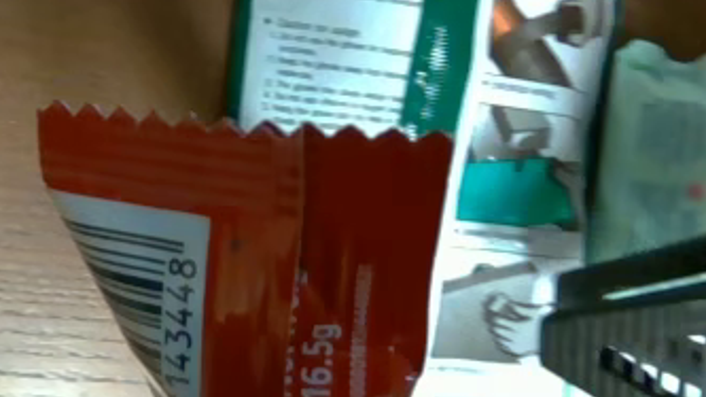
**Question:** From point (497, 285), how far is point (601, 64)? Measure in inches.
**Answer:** 3.3 inches.

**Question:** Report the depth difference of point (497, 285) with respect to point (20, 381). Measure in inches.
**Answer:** 1.8 inches.

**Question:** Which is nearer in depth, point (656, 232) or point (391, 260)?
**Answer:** Point (391, 260).

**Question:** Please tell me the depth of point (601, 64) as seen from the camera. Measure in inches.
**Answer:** 9.7 inches.

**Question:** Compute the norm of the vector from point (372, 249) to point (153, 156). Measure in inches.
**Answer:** 0.9 inches.

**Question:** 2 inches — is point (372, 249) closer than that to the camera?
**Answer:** Nope.

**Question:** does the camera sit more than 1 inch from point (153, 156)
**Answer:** Yep.

